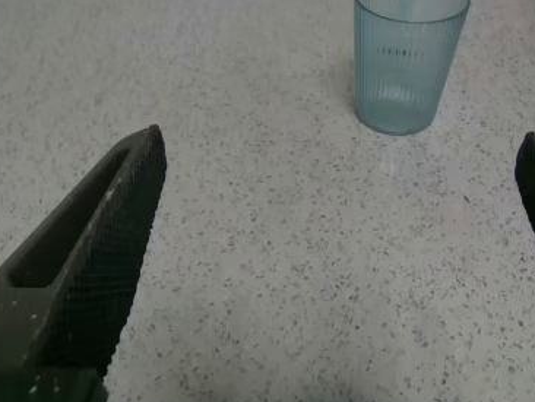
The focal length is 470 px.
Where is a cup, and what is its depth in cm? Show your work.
Location: (408, 50)
Edges: (354, 53), (453, 53)
Size in the image = 453 − 354 = 99 px
True size ≈ 7.3 cm
Depth = focal length × true size / size in the image = 470 × 7.3 / 99 = 34.7 cm
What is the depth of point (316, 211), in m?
0.343
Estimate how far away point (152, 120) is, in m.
0.420
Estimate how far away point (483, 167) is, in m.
0.369
